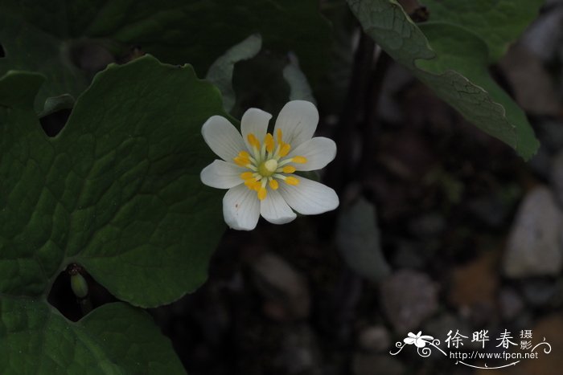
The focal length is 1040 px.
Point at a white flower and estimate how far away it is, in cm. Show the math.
Position in the image: (269, 166)
Opposite edges: (200, 176), (334, 156)
Apparent span = sqrt((334 - 200)^2 + (176 - 156)^2) = 135 px
True span ≈ 3.7 cm
Depth = focal length * true span / apparent span = 1040 * 3.7 / 135 = 28.5 cm
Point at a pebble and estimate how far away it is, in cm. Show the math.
Position in the image: (281, 287)
Opposite edges: (260, 254), (301, 318)
Apparent span = sqrt((301 - 260)^2 + (318 - 254)^2) = 76 px
True span ≈ 2.8 cm
Depth = focal length * true span / apparent span = 1040 * 2.8 / 76 = 38.3 cm
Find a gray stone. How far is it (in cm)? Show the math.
Position in the image: (408, 299)
Opposite edges: (400, 333), (414, 271)
Apparent span = sqrt((414 - 400)^2 + (333 - 271)^2) = 64 px
True span ≈ 2.4 cm
Depth = focal length * true span / apparent span = 1040 * 2.4 / 64 = 39.0 cm
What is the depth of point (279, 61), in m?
0.327
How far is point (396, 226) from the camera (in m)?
0.407
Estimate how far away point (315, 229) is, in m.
0.401
